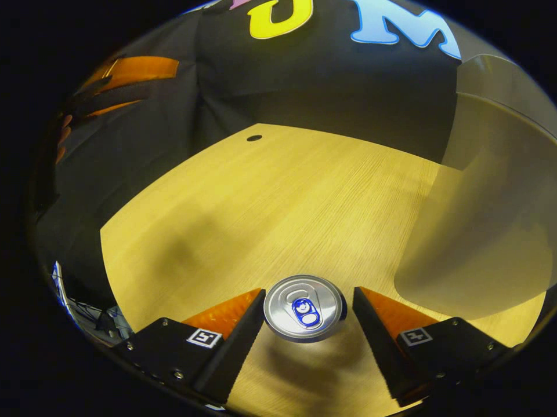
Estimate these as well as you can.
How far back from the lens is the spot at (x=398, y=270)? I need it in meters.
roughly 0.183 m
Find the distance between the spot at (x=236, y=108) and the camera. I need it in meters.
roughly 0.659 m
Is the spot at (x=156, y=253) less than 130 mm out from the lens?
no
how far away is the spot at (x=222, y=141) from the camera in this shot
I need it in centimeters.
roughly 65.2 cm
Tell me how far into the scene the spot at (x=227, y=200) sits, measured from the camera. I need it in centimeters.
roughly 37.6 cm
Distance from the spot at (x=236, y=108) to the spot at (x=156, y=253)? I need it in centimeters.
roughly 67.1 cm
